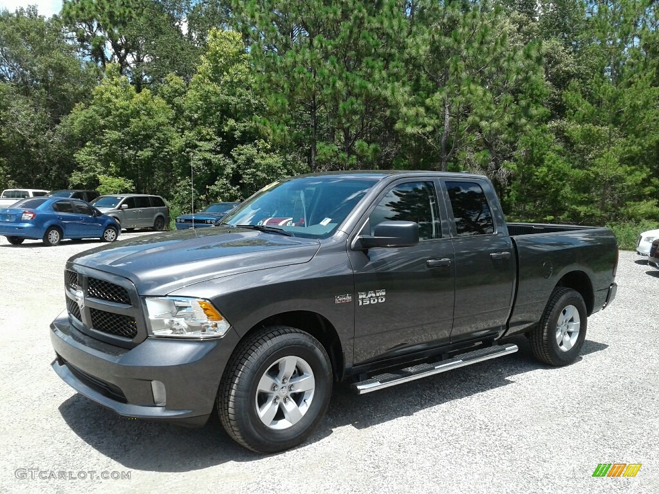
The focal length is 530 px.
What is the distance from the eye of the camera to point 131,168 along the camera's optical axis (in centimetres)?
3366

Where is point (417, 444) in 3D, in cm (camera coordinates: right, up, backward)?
(64, -142, -380)

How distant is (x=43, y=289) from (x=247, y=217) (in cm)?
645

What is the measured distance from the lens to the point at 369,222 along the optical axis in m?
4.16

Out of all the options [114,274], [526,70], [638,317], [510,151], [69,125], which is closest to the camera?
[114,274]

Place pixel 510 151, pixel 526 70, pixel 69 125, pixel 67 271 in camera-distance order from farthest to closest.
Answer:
pixel 69 125 > pixel 510 151 > pixel 526 70 > pixel 67 271

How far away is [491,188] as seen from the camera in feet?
17.3

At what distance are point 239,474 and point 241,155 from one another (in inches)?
995

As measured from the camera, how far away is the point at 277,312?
352 centimetres

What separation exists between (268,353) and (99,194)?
30.5 meters

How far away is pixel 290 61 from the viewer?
21203mm

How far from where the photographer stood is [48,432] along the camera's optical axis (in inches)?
152

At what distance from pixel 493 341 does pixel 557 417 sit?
1.04 metres

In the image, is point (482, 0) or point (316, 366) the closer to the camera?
point (316, 366)

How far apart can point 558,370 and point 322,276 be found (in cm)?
326

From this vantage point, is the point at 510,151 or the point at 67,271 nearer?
the point at 67,271

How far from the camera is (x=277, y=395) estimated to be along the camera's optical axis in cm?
357

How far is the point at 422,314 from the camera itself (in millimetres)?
4363

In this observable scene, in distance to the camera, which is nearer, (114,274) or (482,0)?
(114,274)

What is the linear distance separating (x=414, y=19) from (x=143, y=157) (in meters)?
17.7

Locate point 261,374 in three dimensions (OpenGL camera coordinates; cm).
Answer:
(-44, -83, -344)

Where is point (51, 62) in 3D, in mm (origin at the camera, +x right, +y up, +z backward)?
(-21222, 14140, -40469)

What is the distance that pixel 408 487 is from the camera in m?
3.21
